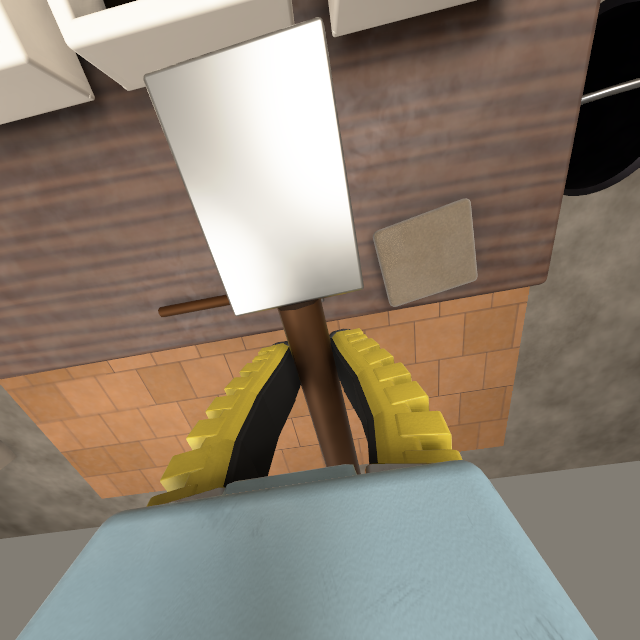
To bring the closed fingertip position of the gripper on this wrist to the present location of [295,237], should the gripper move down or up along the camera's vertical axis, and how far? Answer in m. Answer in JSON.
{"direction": "up", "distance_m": 0.063}

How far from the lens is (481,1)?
32.3 cm

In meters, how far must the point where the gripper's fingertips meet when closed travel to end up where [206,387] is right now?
1.641

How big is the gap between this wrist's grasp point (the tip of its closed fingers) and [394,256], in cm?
35.9

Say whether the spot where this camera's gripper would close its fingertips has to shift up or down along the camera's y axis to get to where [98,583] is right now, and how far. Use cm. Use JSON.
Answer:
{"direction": "down", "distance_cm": 1.9}

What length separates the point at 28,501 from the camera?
1.994 m

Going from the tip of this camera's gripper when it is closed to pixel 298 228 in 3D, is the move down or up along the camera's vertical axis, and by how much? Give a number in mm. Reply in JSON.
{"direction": "up", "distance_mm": 66}

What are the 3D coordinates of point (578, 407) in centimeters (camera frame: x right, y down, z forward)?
(185.9, 62.9, 161.2)

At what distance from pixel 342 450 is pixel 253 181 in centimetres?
15.8

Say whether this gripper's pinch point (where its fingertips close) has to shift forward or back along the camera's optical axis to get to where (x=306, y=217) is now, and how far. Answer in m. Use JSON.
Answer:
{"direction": "back", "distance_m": 0.038}

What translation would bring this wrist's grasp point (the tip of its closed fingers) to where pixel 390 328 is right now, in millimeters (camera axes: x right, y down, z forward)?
(431, 27, 1224)

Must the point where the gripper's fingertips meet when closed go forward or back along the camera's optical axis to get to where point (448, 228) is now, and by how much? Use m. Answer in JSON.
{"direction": "forward", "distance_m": 0.275}

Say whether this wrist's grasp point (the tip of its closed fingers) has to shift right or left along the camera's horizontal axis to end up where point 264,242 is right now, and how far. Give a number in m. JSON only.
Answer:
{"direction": "left", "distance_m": 0.023}

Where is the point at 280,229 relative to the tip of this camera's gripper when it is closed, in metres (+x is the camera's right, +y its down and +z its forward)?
(-0.015, -0.066, -0.036)

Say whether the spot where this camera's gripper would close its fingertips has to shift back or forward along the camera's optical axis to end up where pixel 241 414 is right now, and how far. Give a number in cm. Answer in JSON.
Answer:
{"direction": "back", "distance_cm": 5.3}

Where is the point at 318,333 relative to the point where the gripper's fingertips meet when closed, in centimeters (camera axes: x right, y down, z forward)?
(0.2, -1.7, -2.2)

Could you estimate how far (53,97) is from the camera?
0.317 meters

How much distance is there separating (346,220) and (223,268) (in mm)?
63

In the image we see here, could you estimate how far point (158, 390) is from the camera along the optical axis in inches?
60.26
